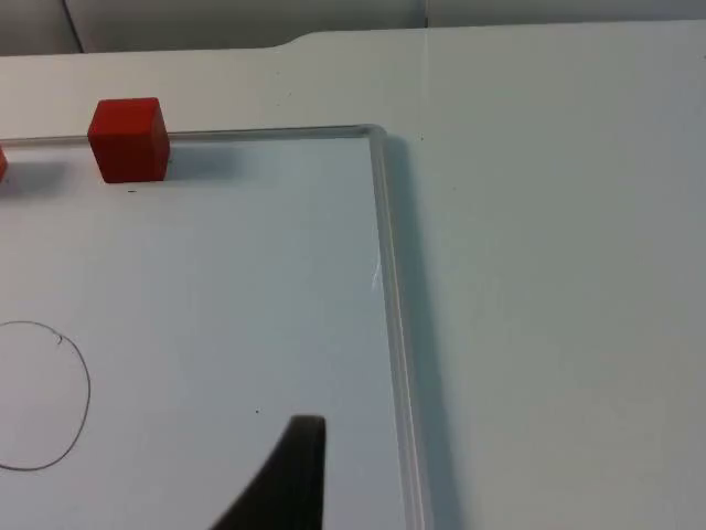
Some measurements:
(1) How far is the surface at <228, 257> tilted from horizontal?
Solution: around 1°
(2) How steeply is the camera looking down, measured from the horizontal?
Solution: around 47°
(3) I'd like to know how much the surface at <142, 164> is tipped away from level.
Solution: around 88°
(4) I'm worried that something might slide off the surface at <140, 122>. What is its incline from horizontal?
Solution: around 2°
